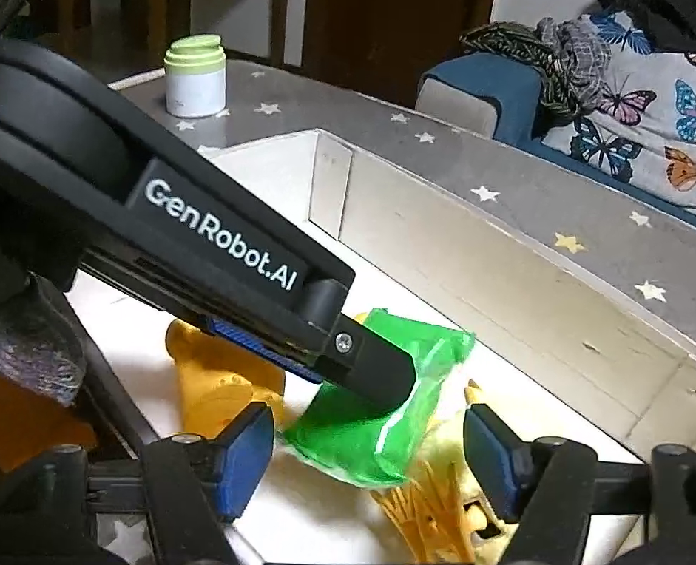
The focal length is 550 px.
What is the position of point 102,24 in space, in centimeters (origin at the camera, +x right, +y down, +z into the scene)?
(-171.0, -177.0, 322.4)

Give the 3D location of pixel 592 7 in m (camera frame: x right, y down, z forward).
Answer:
(0.776, -0.886, 1.480)

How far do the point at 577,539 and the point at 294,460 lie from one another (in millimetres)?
170

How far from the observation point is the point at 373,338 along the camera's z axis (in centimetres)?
14.3

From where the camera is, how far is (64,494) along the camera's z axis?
7.0 cm

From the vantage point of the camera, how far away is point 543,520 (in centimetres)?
6.8

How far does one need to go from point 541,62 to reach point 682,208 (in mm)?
511

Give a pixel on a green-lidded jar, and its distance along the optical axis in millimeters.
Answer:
[197,77], 476 millimeters

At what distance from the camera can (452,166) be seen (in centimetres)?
46.4

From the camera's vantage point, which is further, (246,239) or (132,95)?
(132,95)

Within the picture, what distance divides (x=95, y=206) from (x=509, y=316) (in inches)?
8.79

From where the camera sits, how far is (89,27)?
10.378ft

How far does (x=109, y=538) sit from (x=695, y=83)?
59.29 inches

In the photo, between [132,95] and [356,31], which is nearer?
[132,95]

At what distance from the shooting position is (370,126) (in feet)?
1.70

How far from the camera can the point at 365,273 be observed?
31.8cm

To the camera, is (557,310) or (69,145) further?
(557,310)

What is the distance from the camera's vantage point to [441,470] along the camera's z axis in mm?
166
